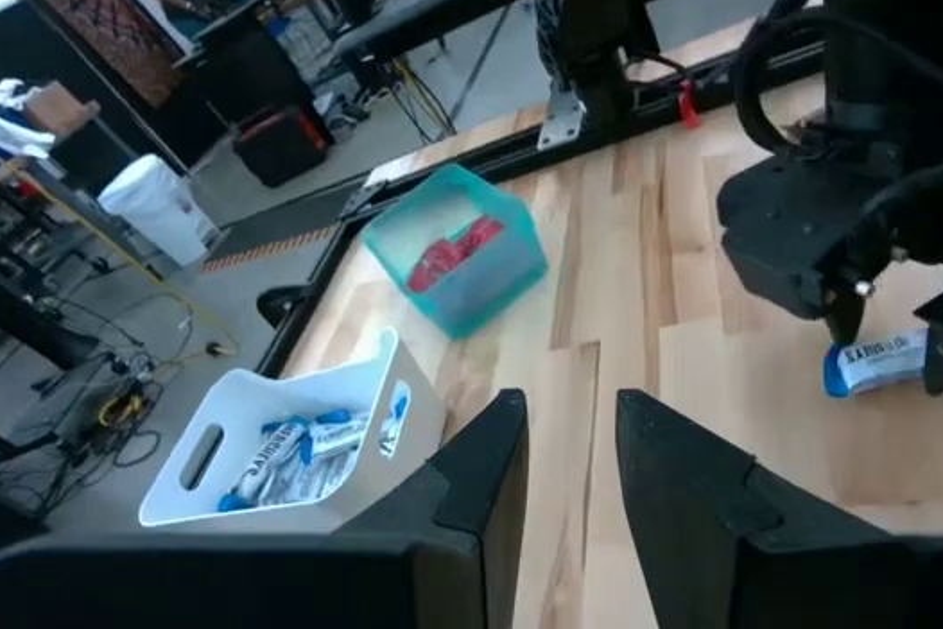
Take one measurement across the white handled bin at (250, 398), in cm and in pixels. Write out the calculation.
Physical size: about 21.8 cm
Opposite edges: (153, 484), (444, 408)
Size in pixels = sqrt((444 - 153)^2 + (484 - 408)^2) = 301 px
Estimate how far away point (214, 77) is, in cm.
397.3
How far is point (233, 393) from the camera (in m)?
0.484
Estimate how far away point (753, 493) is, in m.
0.066
